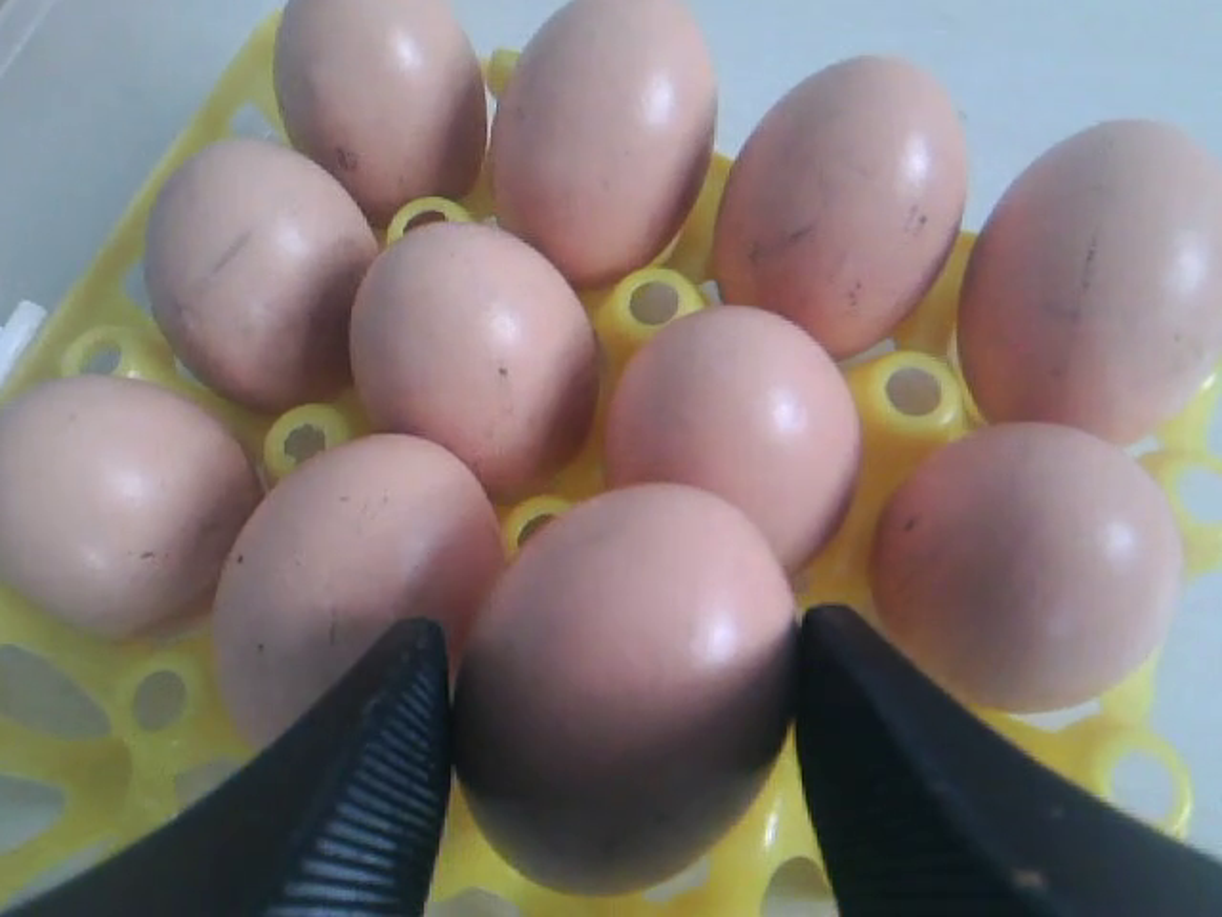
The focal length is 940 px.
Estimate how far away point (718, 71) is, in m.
0.251
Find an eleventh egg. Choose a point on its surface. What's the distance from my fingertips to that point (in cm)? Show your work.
Where the fingertips would meet: at (620, 686), depth ~ 12.0 cm
Eleventh egg: at (611, 574), depth ~ 10.7 cm
Ahead = object depth - fingertip depth = 10.7 - 12.0 = -1.3 cm
Right of the fingertips ~ -0.1 cm
Down from the fingertips ~ -1.6 cm
Distance = sqrt(ahead**2 + right**2 + down**2) = sqrt((-1.3)**2 + (-0.1)**2 + (-1.6)**2) = 2.1 cm
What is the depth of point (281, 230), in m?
0.159
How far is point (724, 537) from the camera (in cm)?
11.1
